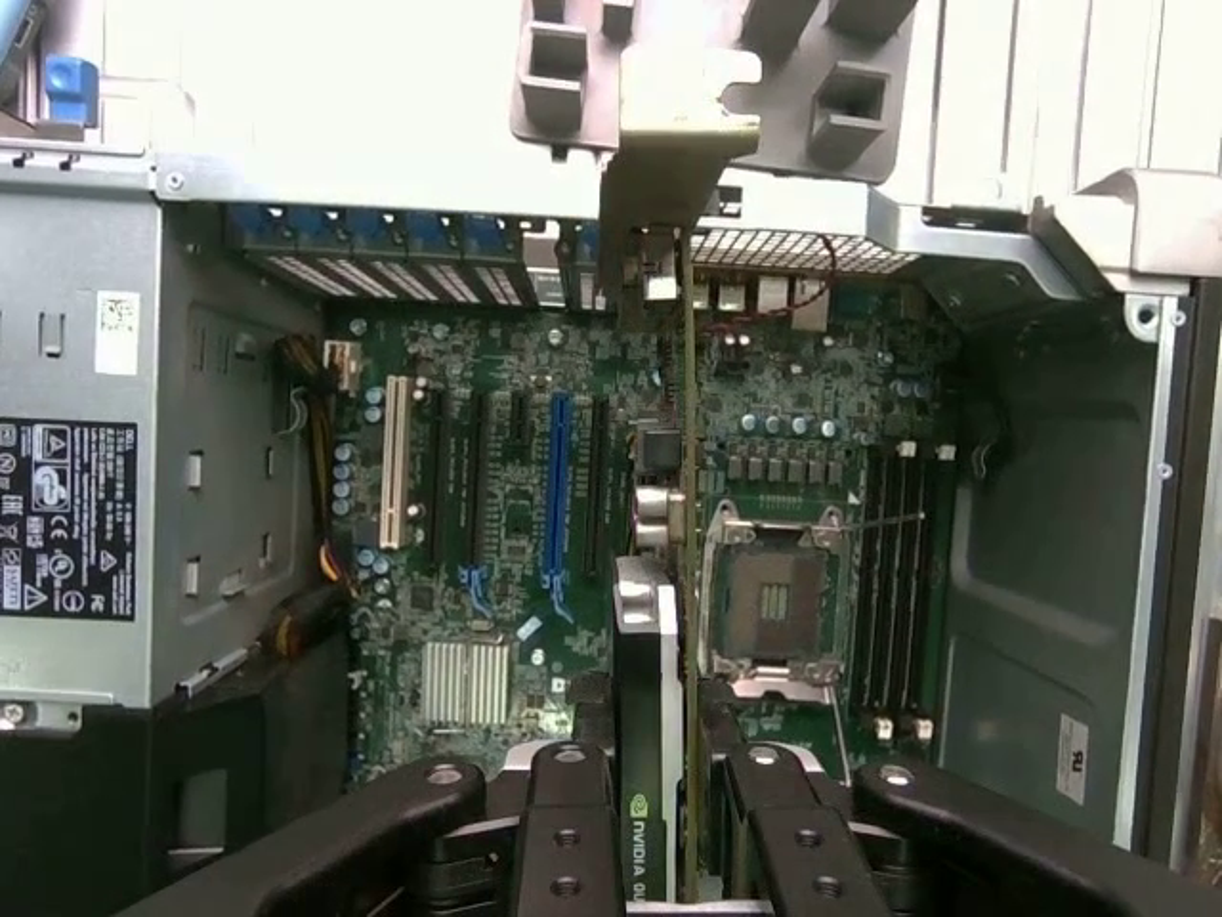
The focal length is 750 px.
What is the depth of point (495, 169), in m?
0.232
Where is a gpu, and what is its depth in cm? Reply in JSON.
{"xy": [648, 690], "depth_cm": 13.0}
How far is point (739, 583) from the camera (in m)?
0.389
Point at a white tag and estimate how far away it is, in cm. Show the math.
Position in the image: (1074, 759)
Edge pixels: (1069, 798), (1075, 718)
Apparent size = √((1075 - 1069)² + (798 - 718)²) = 80 px
Physical size ≈ 3.1 cm
Depth = focal length · physical size / apparent size = 750 · 3.1 / 80 = 29.1 cm
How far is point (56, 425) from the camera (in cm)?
23.7
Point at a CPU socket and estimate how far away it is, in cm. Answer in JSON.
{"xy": [774, 602], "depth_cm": 38.9}
